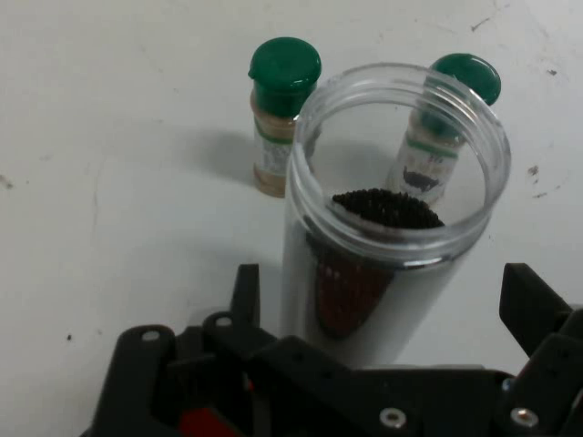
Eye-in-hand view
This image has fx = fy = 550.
Input: How far does point (384, 228) lie from the point of view of this shot? A rough figure will do.
Output: 15 cm
Input: Can you tell how far point (159, 52) is from the camera? A rough figure will do.
Output: 42 cm
Input: Is the distance from the camera to point (291, 48) greater than the distance to point (395, 71)?
Output: yes
Input: What's nearer the camera in this picture, the jar at (310, 208) or point (421, 325)?
Output: the jar at (310, 208)
Input: How far into the scene is point (530, 103), counting from the camera? A rough figure will do.
Output: 40 cm
Input: What is the depth value of point (423, 257)? A rough figure will do.
Output: 15 cm
Input: Now find how far the jar at (310, 208) is from point (530, 103). A rough figure will do.
Output: 31 cm
